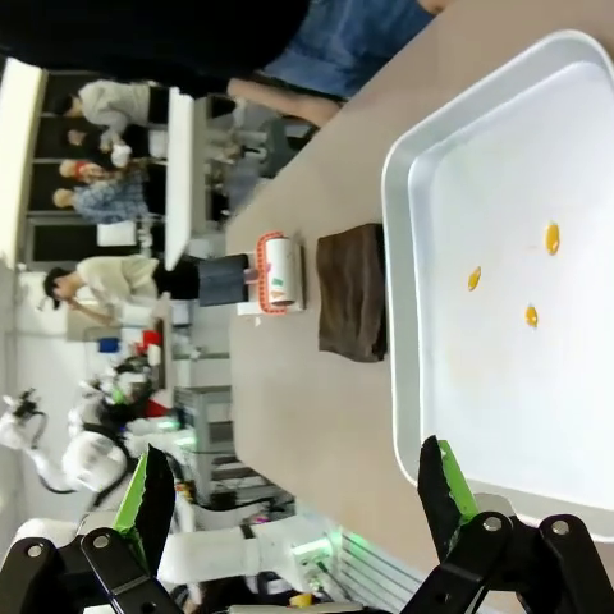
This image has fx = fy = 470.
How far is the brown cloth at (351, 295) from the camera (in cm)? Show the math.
Actual size: about 16.8 cm
Edge pixels: (349, 230), (353, 360)
Size in pixels = sqrt((353 - 349)^2 + (360 - 230)^2) = 130 px
Depth = focal length * actual size / size in pixels = 470 * 16.8 / 130 = 60.7 cm
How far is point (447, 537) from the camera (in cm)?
10.3
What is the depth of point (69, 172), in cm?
450.3
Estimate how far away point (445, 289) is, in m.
0.434
